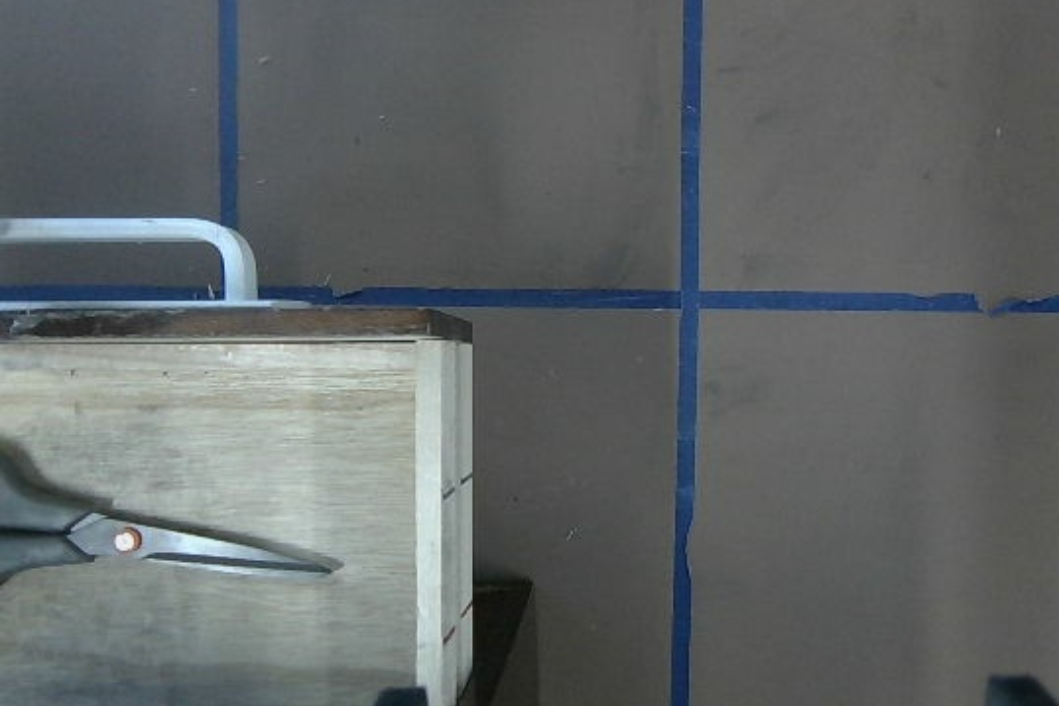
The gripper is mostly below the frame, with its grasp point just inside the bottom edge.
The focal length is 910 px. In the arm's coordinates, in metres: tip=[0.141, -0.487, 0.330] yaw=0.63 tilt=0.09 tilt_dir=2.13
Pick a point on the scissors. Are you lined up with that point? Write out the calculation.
Scissors: at (50, 529)
Where the gripper would land: (659, 471)
Error right in the picture ≈ -0.249 m
Error up in the picture ≈ -0.003 m
Picture right, in the arm's axes = (cos(yaw), sin(yaw)) = (cos(0.63), sin(0.63)) = (0.808, 0.589)
Picture up, in the arm's axes = (-sin(yaw), cos(yaw)) = (-0.589, 0.808)
Move = error right * picture right + error up * picture up = -0.249 * (0.808, 0.589) + (-0.003) * (-0.589, 0.808) = (-0.199, -0.149) m
Goal = tip + move = (0.141, -0.487) + (-0.199, -0.149) = (-0.058, -0.636) m
Length of the move = sqrt((-0.199)^2 + (-0.149)^2) = 0.249 m
Lined up (within 0.02 m)? 0.249 >= 0.02, so no
